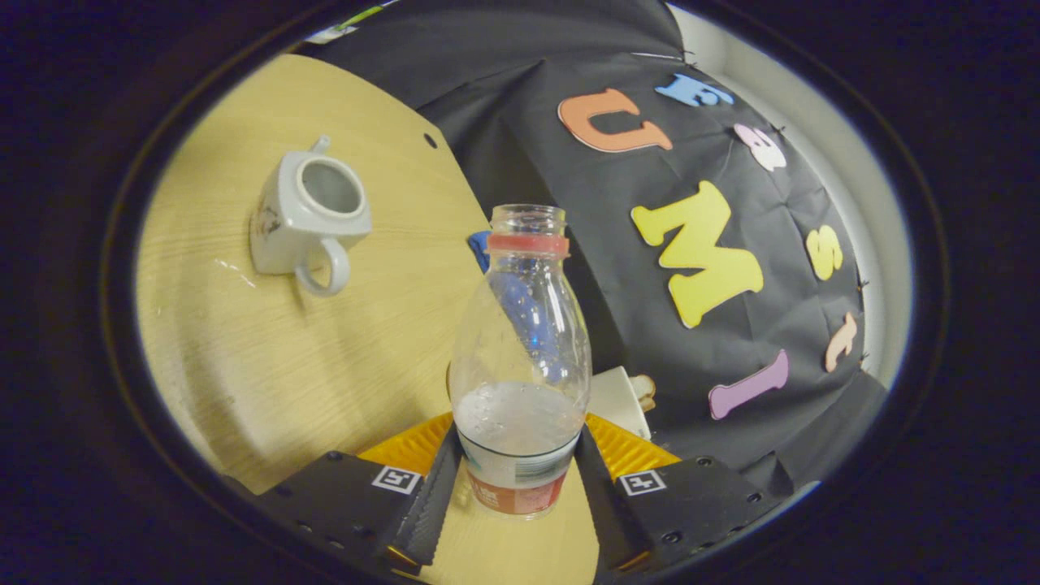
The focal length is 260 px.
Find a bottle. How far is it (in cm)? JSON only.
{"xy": [522, 358], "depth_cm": 9.2}
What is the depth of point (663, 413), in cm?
54.7
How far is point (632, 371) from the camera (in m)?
0.570
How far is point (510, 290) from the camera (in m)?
0.096
